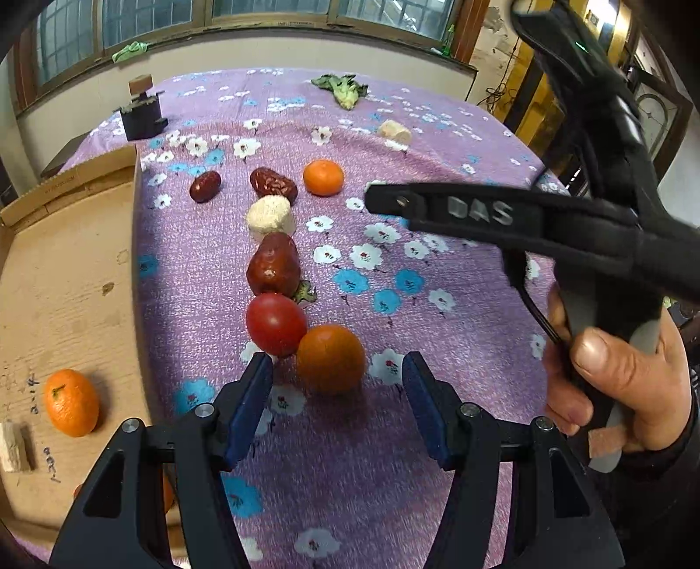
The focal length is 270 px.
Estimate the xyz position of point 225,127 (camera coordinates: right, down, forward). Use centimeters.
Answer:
(-12.8, -18.5, 25.5)

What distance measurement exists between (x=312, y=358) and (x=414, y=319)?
0.08m

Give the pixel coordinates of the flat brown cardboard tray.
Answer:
[66, 188]

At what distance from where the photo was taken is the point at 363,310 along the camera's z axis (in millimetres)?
162

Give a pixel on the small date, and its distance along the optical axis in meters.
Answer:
(204, 186), 0.186 meters

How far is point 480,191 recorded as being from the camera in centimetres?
6.9

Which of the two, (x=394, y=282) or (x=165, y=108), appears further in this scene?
(x=165, y=108)

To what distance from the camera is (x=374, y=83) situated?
0.49 m

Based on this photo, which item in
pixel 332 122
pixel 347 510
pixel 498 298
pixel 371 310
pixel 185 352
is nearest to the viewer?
pixel 347 510

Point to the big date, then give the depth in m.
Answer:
(274,265), 0.140 m

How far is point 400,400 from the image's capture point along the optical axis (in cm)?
13.4

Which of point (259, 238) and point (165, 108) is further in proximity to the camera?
point (165, 108)

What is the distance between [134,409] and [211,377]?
0.05m

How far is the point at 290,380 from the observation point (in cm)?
13.2

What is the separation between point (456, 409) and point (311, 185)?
0.19 metres

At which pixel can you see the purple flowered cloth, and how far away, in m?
[430,162], 0.243 m

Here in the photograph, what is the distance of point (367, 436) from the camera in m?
0.12

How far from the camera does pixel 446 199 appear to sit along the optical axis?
0.258 ft

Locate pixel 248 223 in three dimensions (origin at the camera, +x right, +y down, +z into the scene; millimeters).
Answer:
(-58, -42, 168)

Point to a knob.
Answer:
(141,85)

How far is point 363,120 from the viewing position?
331 mm

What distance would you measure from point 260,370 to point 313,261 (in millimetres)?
91
